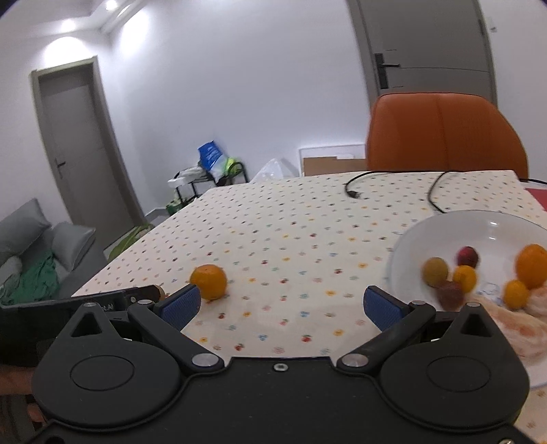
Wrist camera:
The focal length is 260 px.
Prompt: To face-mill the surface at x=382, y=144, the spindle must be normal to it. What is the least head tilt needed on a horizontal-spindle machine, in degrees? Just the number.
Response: 32

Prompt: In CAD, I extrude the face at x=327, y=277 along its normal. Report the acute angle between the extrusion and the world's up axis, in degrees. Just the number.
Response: 0

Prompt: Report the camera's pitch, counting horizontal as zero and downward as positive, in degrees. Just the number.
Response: 27

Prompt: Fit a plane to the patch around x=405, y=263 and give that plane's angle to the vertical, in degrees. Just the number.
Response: 47

